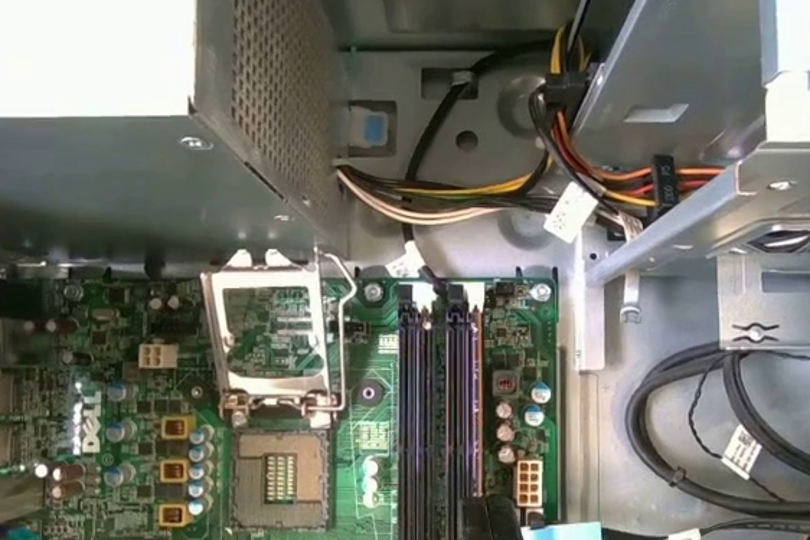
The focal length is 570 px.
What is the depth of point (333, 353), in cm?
24.4
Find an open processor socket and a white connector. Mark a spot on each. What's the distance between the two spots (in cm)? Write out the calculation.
Open processor socket: at (277, 486), depth ~ 24.3 cm
White connector: at (529, 486), depth ~ 23.4 cm
Gap in the image plane ~ 10.6 cm
Depth gap = 24.3 - 23.4 = 0.9 cm
Total distance = sqrt(gap in the image plane**2 + depth gap**2) = sqrt(10.6**2 + 0.9**2) = 10.6 cm
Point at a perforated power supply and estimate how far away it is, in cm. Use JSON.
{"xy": [261, 90], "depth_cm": 14.4}
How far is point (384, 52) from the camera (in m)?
0.262
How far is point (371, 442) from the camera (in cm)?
24.4
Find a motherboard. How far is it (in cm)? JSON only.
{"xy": [117, 465], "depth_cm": 24.5}
